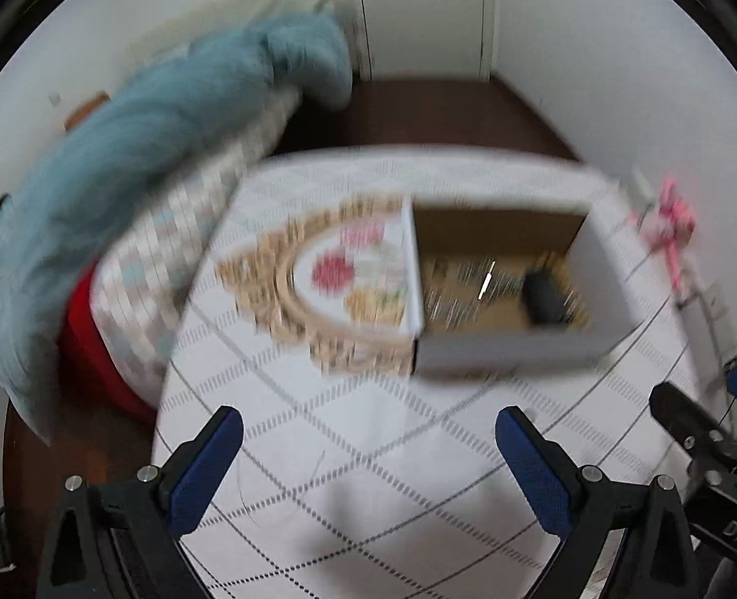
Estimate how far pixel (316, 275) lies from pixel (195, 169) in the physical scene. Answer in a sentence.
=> A string stretched from pixel (195, 169) to pixel (316, 275) would measure 314 millimetres.
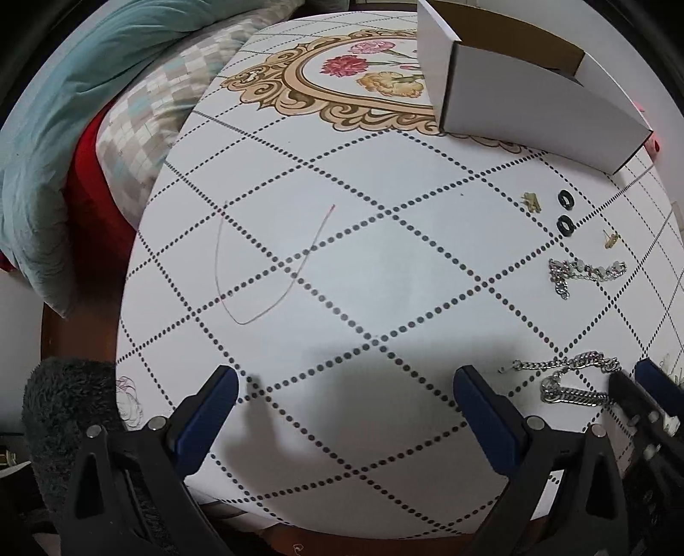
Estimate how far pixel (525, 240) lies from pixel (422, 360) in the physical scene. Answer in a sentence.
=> A string stretched from pixel (422, 360) to pixel (525, 240) would measure 91 millimetres.
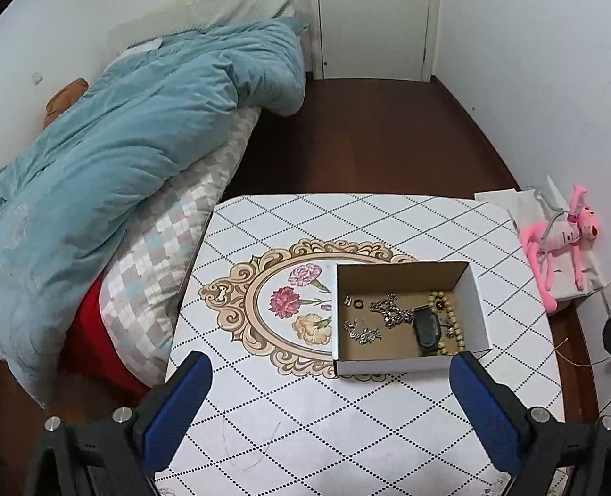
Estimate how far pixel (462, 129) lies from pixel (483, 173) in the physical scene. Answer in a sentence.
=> A string stretched from pixel (483, 173) to pixel (462, 129) would measure 445 millimetres.
